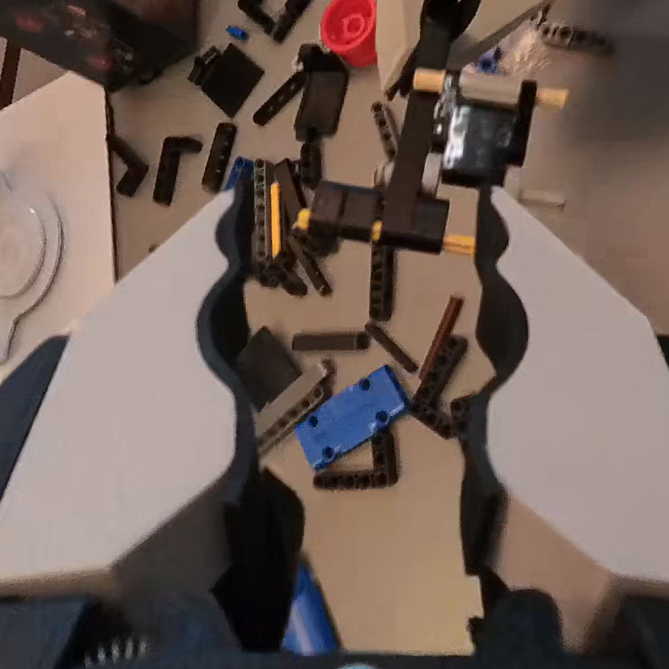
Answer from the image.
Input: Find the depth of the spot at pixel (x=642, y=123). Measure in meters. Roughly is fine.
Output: Estimated at 0.24 meters.
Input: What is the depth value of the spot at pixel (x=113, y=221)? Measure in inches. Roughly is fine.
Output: About 16 inches.
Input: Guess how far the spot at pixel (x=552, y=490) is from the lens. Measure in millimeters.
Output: I'd say 71 millimeters.
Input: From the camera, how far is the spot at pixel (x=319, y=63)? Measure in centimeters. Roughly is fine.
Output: 31 centimeters or so.
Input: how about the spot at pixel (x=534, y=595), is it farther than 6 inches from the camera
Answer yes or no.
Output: No.
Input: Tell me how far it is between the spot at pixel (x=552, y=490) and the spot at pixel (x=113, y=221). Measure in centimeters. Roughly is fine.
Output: Just about 37 centimeters.
